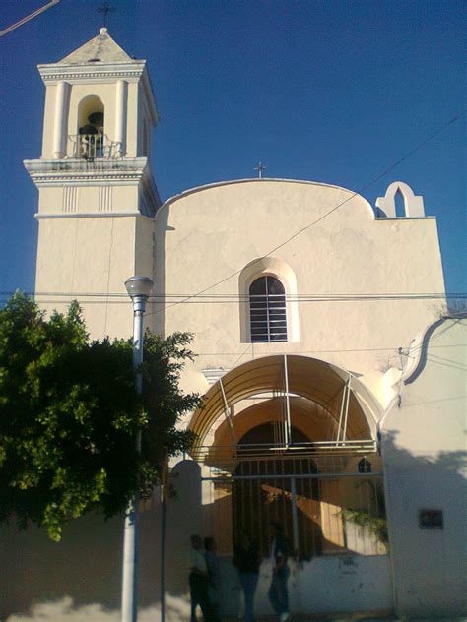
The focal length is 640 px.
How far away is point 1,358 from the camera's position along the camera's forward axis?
26.8ft

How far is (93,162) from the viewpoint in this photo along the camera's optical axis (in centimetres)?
1606

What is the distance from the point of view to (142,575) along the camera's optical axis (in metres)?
9.81

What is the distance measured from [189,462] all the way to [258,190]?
8079 millimetres

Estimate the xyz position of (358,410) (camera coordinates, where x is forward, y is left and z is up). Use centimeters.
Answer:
(1366, -265, -212)

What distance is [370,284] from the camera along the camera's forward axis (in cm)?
1534

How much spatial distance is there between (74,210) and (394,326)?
8.21 meters

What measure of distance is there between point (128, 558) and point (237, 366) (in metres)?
5.24

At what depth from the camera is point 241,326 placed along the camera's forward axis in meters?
15.2

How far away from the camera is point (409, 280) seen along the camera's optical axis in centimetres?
1538

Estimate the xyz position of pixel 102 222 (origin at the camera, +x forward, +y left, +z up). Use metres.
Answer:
(15.61, 3.17, 2.14)

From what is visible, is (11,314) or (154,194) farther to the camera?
(154,194)

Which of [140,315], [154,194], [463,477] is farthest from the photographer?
[154,194]

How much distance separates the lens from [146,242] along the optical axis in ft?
51.3

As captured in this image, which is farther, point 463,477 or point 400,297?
point 400,297

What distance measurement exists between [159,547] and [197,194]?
9.08m

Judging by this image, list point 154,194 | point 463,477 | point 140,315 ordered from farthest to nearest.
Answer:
point 154,194, point 463,477, point 140,315

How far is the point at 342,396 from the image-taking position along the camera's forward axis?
1338 cm

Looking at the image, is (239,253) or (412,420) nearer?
(412,420)

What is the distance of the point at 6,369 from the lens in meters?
8.08

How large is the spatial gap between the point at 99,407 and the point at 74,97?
11.7 metres

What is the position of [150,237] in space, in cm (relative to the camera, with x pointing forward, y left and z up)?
(1576, 204, 180)

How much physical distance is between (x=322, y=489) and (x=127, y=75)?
1200cm
